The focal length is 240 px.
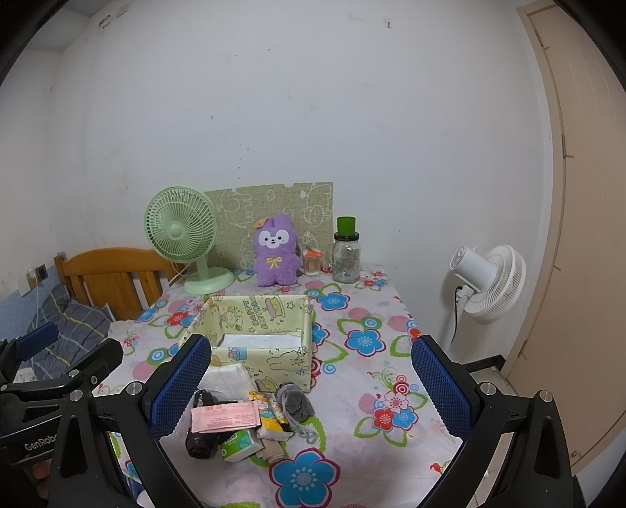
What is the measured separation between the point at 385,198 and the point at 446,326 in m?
0.648

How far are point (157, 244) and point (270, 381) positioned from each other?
50.2 cm

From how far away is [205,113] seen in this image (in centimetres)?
63.2

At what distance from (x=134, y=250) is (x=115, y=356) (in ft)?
2.950

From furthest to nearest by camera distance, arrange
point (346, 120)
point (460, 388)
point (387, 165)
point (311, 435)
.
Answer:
point (387, 165)
point (346, 120)
point (311, 435)
point (460, 388)

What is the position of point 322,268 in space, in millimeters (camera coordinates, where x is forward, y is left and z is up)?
(811, -39, -2)

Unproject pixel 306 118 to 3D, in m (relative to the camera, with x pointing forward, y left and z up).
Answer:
(0.656, 0.015, 0.470)

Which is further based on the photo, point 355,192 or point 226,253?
point 226,253

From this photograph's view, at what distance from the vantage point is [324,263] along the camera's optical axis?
0.814 metres

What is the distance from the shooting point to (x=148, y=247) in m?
0.805

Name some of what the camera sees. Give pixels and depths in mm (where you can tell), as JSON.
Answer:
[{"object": "green desk fan", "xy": [182, 235], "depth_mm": 559}, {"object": "purple plush toy", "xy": [274, 250], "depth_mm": 696}, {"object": "green lid", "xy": [346, 226], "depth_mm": 651}, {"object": "white tissue pack", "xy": [229, 377], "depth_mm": 299}, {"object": "cord", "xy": [304, 431]}, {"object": "yellow patterned fabric box", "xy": [258, 332], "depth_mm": 470}]

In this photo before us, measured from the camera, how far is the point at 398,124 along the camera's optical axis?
2.150ft

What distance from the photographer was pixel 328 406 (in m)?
0.320

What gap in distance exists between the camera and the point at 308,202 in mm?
761

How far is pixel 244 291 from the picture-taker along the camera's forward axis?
0.687 metres

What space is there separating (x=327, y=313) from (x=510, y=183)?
3.054ft

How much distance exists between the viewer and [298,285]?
0.709 metres

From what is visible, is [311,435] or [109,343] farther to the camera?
[311,435]
